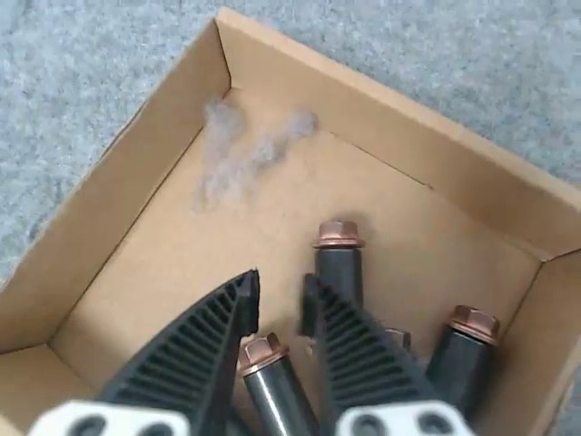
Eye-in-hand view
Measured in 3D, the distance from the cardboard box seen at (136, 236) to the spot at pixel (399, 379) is 16.7 centimeters.
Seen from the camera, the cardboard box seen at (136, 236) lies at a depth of 21.8 centimeters.
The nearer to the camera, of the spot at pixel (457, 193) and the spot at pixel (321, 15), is the spot at pixel (457, 193).
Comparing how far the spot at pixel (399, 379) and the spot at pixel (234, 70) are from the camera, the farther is the spot at pixel (234, 70).
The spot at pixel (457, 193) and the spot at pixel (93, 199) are 17.2 centimeters apart.
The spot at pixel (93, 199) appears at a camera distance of 18.9 centimeters.
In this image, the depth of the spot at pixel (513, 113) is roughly 21.6 centimeters.
